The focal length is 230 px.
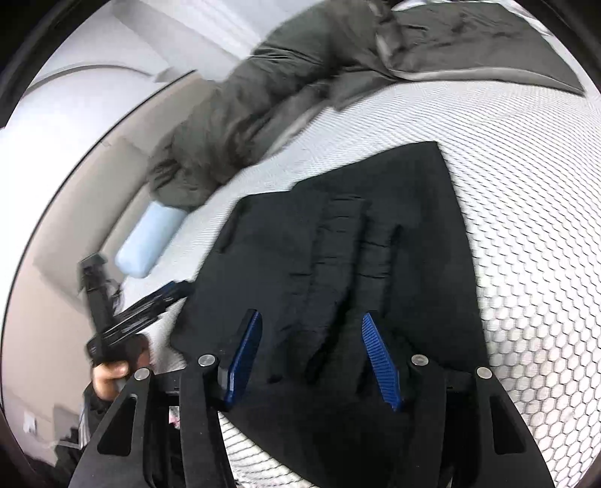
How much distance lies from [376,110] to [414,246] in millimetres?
347

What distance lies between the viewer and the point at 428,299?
5.16 inches

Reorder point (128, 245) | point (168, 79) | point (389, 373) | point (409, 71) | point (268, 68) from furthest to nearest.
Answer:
point (168, 79) > point (128, 245) > point (268, 68) > point (409, 71) > point (389, 373)

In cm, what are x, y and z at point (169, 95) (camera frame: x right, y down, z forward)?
(-88.2, -104.5, 105.2)

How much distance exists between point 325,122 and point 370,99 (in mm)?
126

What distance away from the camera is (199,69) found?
1.137 metres

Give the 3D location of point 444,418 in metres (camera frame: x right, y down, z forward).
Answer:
(0.039, 0.045, 0.042)

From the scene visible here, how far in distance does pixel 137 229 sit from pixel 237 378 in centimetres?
99.9

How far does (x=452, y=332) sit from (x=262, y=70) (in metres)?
0.771

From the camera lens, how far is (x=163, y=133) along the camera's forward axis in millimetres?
1040

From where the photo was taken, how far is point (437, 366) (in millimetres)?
64

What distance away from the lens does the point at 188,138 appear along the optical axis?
25.78 inches

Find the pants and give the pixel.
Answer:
[376, 244]

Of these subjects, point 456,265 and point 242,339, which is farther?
point 456,265

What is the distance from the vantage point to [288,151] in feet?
1.718

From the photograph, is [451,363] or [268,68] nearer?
[451,363]

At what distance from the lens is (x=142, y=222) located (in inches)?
31.39

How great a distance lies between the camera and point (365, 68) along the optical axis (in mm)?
431
